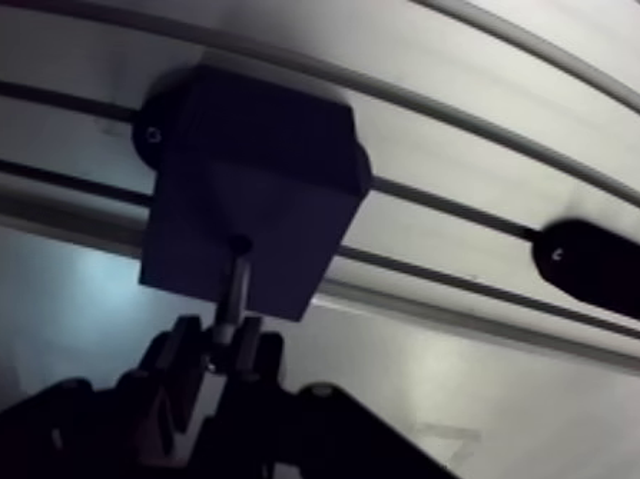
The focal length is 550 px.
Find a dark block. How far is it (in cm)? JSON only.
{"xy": [262, 166], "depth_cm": 19.2}
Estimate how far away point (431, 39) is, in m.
0.219
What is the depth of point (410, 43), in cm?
22.1
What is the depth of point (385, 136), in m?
0.257
